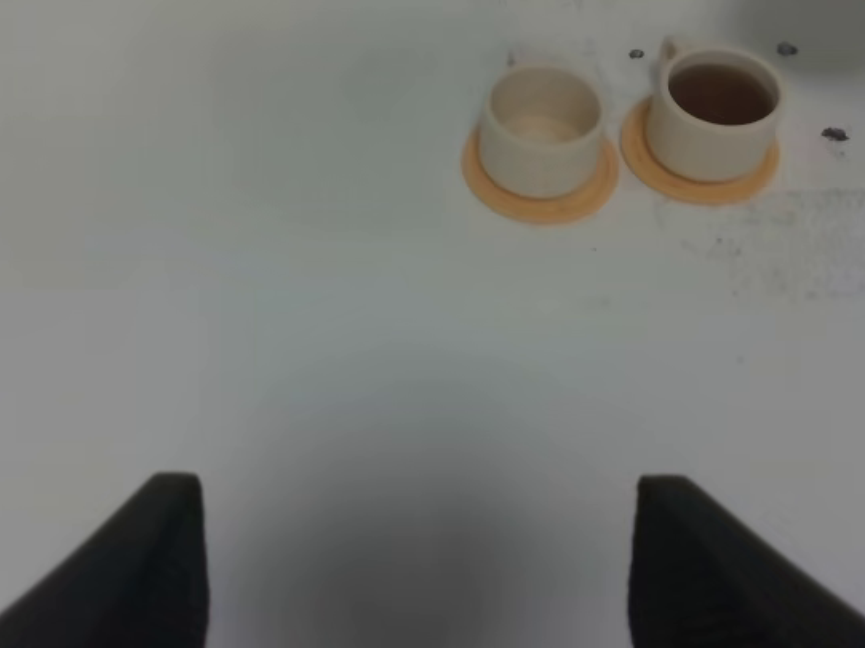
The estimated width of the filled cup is five centimetres.
